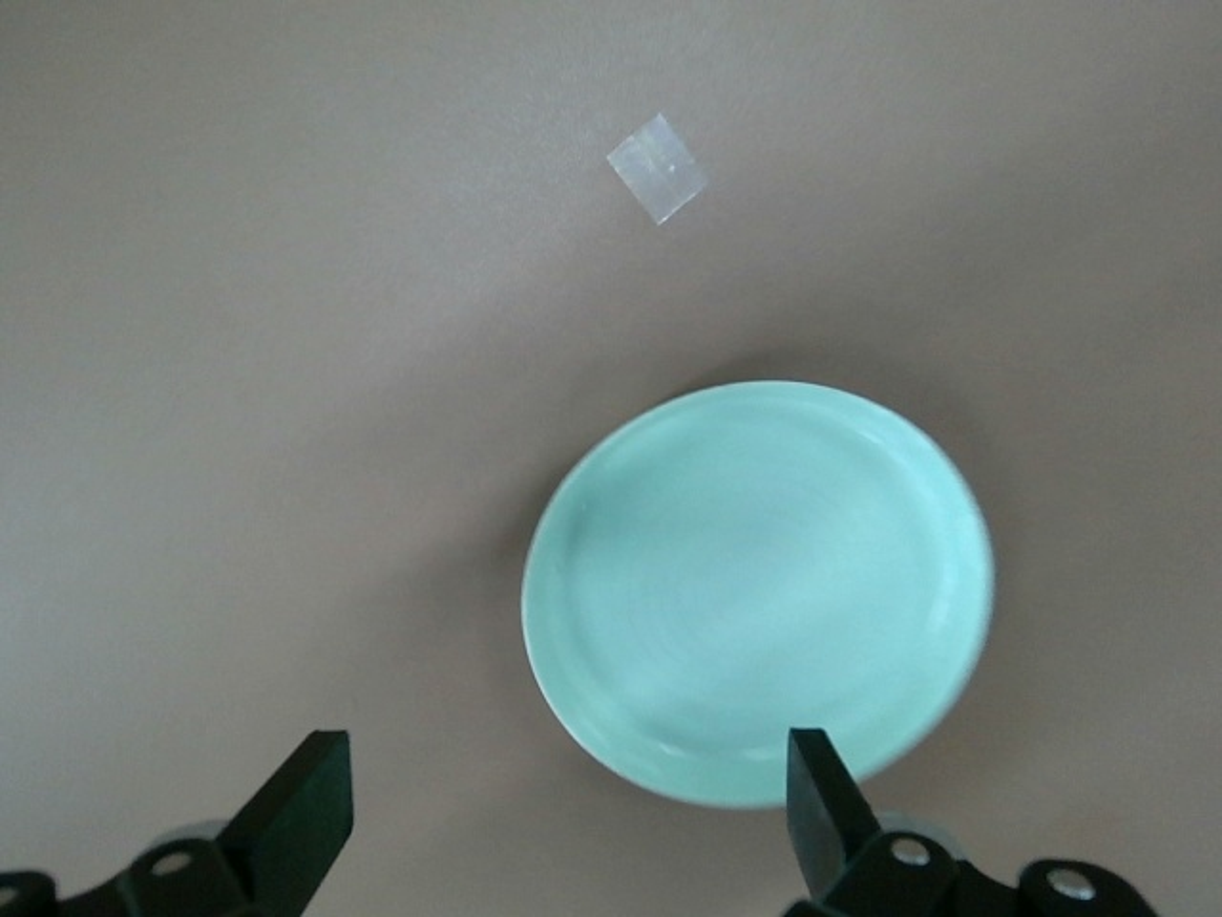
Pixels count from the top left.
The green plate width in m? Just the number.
0.186

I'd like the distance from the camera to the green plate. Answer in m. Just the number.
0.300

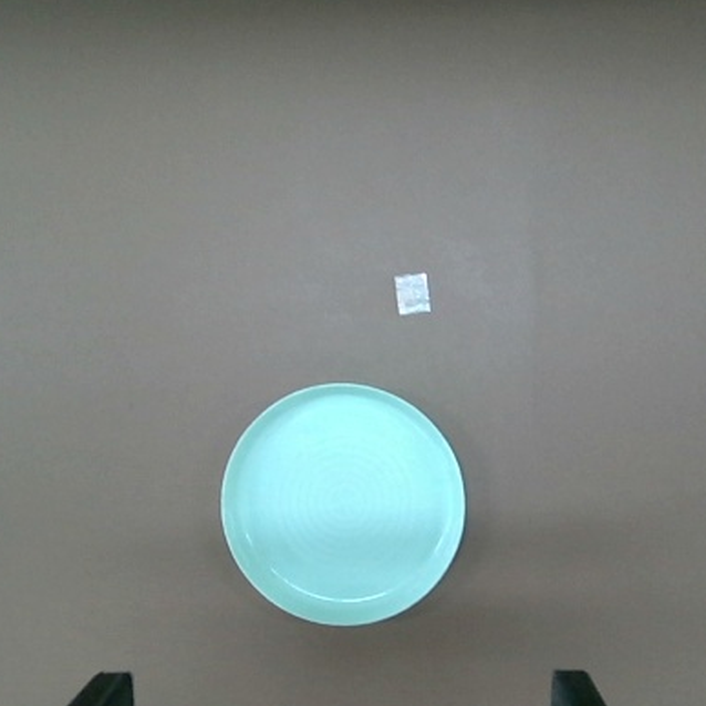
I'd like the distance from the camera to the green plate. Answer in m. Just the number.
0.547

